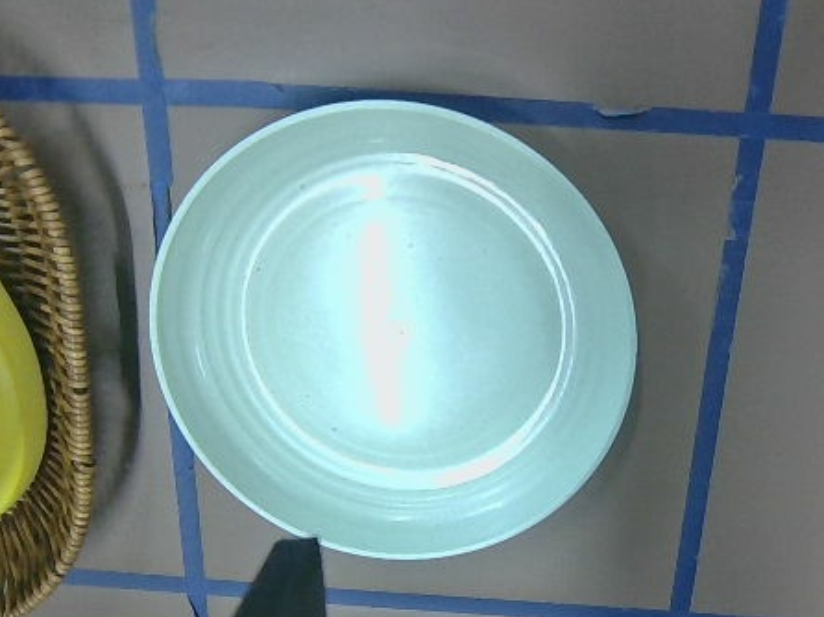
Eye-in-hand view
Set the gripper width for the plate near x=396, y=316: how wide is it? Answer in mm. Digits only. 195
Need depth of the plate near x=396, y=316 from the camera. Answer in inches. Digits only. 14.4
